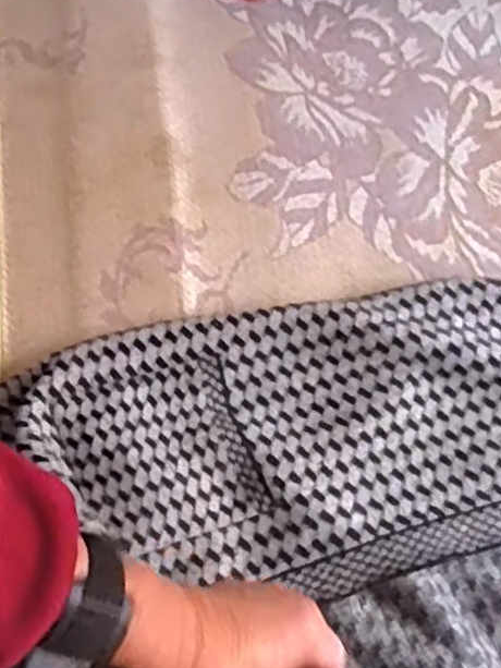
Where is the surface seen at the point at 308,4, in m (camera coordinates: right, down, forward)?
(0.055, -0.315, 0.789)

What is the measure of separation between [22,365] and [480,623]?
381mm

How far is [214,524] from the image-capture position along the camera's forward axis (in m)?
0.587

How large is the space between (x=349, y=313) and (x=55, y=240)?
9.76 inches

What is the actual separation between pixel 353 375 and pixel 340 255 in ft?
0.363

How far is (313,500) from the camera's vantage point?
1.948 feet

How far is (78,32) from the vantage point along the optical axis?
2.457ft

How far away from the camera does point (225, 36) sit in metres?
0.765

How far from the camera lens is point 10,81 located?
2.418ft

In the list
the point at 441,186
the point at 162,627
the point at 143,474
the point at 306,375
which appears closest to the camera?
the point at 162,627

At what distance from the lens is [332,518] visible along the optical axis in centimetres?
59.3

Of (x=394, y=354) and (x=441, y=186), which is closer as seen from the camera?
(x=394, y=354)

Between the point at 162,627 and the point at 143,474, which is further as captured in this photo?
the point at 143,474

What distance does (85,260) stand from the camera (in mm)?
667

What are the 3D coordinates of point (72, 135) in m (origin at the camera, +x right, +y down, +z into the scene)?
(-0.155, -0.172, 0.711)

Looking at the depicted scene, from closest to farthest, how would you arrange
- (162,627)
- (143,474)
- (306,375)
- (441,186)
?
(162,627)
(143,474)
(306,375)
(441,186)

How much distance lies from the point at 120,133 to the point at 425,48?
11.81 inches

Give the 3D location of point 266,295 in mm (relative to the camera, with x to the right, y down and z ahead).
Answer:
(12, -31, 675)

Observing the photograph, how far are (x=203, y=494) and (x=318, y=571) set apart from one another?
96mm

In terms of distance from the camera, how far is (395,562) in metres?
0.581

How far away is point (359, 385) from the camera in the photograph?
2.096 feet

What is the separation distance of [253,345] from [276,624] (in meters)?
0.239

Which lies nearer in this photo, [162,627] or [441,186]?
[162,627]
